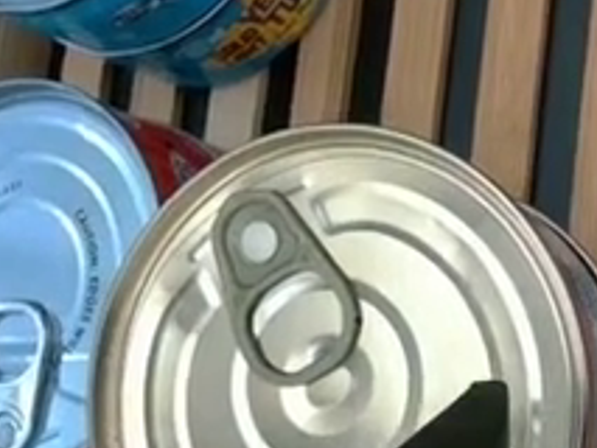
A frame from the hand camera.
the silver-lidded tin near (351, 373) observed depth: 0.15 m
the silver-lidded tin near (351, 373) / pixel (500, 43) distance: 0.11 m
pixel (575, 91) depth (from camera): 0.22 m
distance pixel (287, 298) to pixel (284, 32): 0.11 m
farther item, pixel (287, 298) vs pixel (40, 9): Pixel (40, 9)
